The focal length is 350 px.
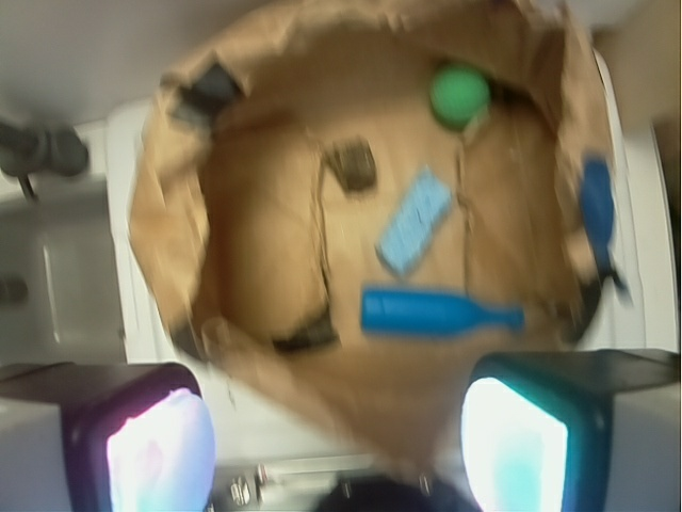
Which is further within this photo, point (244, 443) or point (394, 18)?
point (244, 443)

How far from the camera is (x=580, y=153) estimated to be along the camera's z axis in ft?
0.511

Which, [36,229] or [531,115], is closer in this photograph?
[531,115]

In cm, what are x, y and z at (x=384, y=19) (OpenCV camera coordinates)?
(3.2, -13.0, 18.3)

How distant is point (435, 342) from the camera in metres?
0.237

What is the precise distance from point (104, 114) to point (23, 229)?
16.4 centimetres

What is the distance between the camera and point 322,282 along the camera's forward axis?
0.248 metres

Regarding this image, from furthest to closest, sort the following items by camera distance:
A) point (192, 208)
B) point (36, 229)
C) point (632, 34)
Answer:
1. point (36, 229)
2. point (632, 34)
3. point (192, 208)

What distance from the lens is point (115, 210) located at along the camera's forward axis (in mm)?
282

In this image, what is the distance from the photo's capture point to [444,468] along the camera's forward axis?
25.7cm

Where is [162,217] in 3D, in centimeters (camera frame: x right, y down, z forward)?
(-8.0, -2.2, 17.3)

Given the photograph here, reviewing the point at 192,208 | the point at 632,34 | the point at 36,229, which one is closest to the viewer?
the point at 192,208

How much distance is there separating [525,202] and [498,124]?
6.1 centimetres

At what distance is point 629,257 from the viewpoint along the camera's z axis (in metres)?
0.255

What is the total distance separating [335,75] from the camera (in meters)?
0.251

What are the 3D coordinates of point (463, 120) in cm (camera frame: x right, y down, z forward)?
(9.7, -9.9, 24.3)

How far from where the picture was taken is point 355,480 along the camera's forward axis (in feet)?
0.866

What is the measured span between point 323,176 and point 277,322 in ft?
0.379

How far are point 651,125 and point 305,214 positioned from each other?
0.291 m

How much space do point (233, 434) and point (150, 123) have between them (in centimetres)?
23.0

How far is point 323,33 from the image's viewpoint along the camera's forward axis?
183mm

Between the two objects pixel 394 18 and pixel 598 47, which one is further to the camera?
pixel 598 47

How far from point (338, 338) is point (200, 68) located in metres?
0.194
